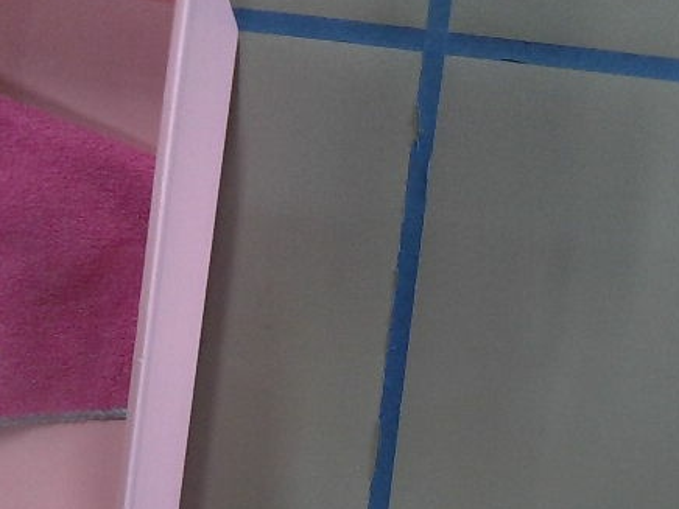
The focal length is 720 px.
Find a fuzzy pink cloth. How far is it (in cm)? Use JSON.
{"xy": [17, 209], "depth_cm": 33.3}
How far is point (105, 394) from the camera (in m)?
0.342
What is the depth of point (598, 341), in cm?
34.1
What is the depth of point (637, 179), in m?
0.335
